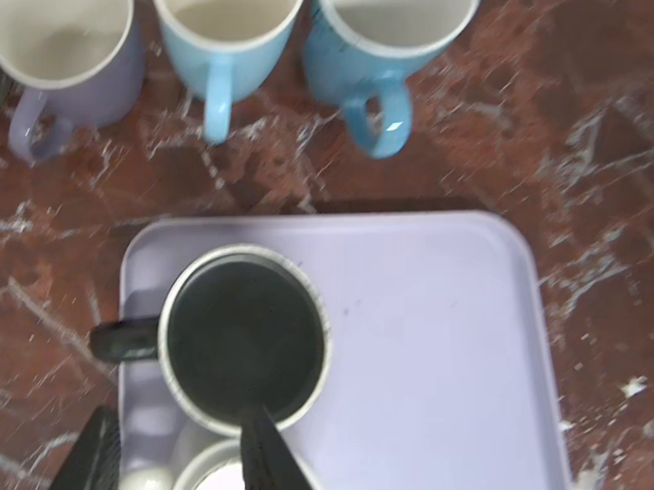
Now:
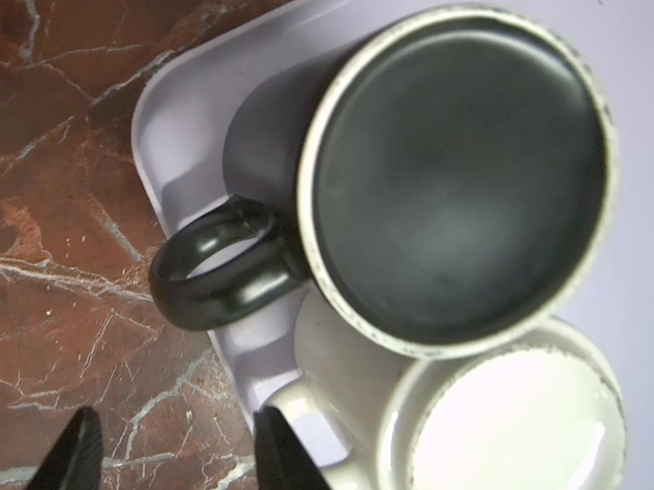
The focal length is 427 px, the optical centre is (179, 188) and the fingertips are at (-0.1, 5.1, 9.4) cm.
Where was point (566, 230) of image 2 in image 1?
[294, 385]
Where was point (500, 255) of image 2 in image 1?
[255, 382]
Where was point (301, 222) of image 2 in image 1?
[160, 319]
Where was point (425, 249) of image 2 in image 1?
[218, 362]
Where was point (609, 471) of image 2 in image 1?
out of view
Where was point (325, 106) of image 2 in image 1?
[190, 268]
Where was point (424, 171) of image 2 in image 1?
[229, 322]
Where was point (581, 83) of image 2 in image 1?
[316, 314]
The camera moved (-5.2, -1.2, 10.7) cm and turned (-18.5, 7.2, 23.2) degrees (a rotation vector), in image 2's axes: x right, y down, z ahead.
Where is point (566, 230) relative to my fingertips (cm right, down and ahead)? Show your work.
In image 1: (294, 385)
Lens distortion: small
With the camera's turn undone = (294, 385) rotated by (18.5, -7.2, -23.2) degrees = (268, 191)
Parallax in x = 268 - 566 = -298 px
Pixels from centre = 268 - 179 = 89 px
Depth = (focal length * move right - pixels from centre * move ahead) / parallax = (427 * (-5.2) - 89 * 10.7) / (-298) = (-2220.4 - 952.3) / (-298) = -3172.7 / (-298) = 10.6 cm
Right of the camera = (x - centre x) * depth / focal length = (566 - 179) * 10.6 / 427 = 9.6 cm
Down from the camera = (y - centre y) * depth / focal length = (230 - 188) * 10.6 / 427 = 1.0 cm
Offset = (right, down, depth) - fingertips = (9.6, 1.0, 10.6) - (-0.1, 5.1, 9.4) = (9.7, -4.1, 1.2) cm
Between the fingers? no
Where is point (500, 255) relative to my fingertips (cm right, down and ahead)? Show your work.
In image 1: (255, 382)
Lens distortion: small
With the camera's turn undone = (255, 382) rotated by (18.5, -7.2, -23.2) degrees = (235, 203)
Parallax in x = 235 - 500 = -265 px
Pixels from centre = 235 - 179 = 56 px
Depth = (focal length * move right - pixels from centre * move ahead) / parallax = (427 * (-5.2) - 56 * 10.7) / (-265) = (-2220.4 - 599.2) / (-265) = -2819.6 / (-265) = 10.6 cm
Right of the camera = (x - centre x) * depth / focal length = (500 - 179) * 10.6 / 427 = 8.0 cm
Down from the camera = (y - centre y) * depth / focal length = (255 - 188) * 10.6 / 427 = 1.7 cm
Offset = (right, down, depth) - fingertips = (8.0, 1.7, 10.6) - (-0.1, 5.1, 9.4) = (8.1, -3.4, 1.2) cm
Between the fingers? no
